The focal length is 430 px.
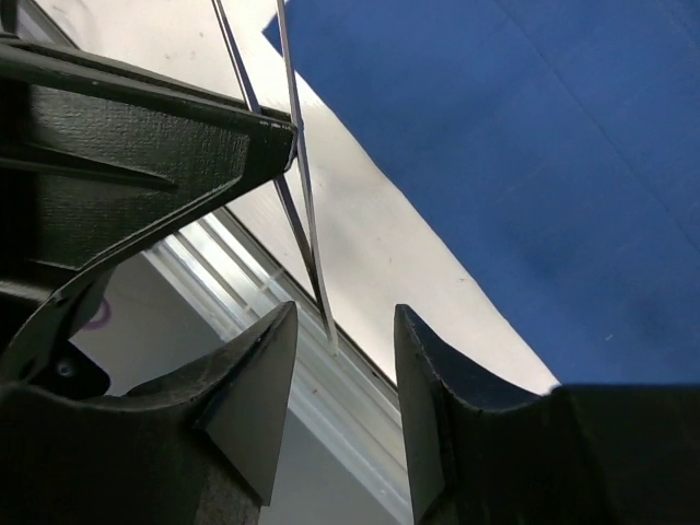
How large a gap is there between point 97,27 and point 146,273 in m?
0.219

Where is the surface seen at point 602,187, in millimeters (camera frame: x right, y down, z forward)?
(166, -50, 291)

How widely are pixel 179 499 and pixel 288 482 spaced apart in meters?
0.447

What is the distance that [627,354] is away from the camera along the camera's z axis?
319 mm

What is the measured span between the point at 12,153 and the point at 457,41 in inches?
10.50

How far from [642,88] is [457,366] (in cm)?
27.2

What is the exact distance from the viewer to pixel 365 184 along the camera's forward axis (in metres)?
0.336

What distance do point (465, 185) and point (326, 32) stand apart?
149 mm

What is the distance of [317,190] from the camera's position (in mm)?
349

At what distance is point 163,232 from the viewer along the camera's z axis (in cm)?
11.9

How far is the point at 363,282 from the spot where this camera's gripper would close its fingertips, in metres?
0.214

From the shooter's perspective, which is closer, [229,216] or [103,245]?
[103,245]

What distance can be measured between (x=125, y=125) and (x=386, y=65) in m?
0.236

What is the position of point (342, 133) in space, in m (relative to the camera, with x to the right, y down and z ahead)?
(-0.012, -0.097, 0.329)

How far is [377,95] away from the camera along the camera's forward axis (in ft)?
1.023

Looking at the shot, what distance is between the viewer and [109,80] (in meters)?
0.102

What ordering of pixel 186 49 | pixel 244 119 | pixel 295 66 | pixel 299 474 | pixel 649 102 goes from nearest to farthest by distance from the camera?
pixel 244 119
pixel 649 102
pixel 295 66
pixel 186 49
pixel 299 474

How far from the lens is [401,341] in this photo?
11.7 centimetres

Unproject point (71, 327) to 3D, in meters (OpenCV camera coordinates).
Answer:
(-0.105, 0.025, 0.156)

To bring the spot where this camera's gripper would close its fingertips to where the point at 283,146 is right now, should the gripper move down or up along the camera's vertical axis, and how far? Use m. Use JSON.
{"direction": "up", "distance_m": 0.048}

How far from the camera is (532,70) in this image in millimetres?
281

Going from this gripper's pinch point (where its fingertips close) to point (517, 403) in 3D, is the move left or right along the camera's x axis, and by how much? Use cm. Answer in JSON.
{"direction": "right", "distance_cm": 3.0}

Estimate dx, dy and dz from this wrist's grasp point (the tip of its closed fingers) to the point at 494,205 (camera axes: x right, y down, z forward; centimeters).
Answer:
(10.5, -5.9, 16.4)

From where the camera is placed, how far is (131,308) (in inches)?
17.36

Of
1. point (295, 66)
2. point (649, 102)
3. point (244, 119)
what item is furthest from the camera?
point (295, 66)

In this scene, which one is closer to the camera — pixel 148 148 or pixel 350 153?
pixel 148 148

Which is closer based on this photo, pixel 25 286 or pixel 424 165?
pixel 25 286
